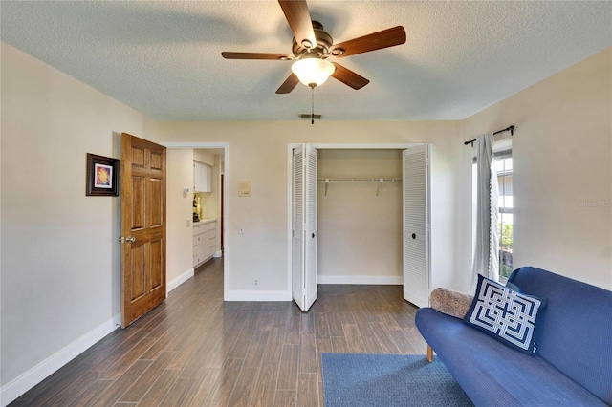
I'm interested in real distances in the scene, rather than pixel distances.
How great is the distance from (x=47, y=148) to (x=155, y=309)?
2.23 metres

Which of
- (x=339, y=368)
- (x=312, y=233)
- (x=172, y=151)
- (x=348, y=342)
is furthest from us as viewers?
(x=172, y=151)

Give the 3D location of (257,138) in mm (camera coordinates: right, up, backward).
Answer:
(-684, 928, -3654)

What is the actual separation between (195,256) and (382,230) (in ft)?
11.9

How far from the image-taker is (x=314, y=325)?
2.96m

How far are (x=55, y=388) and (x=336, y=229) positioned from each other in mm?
3538

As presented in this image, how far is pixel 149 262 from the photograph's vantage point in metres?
3.27

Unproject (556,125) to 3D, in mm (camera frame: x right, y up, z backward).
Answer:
(2173, 677, -2242)

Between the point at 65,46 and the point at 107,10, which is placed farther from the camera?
the point at 65,46

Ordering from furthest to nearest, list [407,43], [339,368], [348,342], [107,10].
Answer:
[348,342], [339,368], [407,43], [107,10]

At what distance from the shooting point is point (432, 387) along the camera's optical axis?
1980 mm

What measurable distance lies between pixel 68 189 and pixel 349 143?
3.15 m

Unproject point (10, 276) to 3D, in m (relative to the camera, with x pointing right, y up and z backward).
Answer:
(-2.16, -0.53, -1.89)

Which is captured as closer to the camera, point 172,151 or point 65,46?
point 65,46

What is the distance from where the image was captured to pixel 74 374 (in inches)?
84.2

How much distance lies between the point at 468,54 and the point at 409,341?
2633 mm

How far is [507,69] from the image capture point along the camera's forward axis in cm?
219

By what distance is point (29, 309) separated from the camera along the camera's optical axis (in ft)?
6.59

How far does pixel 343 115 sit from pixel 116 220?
9.80 feet

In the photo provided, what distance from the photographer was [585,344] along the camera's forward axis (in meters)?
1.50

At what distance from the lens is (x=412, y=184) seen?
3.54 m

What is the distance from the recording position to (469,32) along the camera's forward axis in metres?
1.73
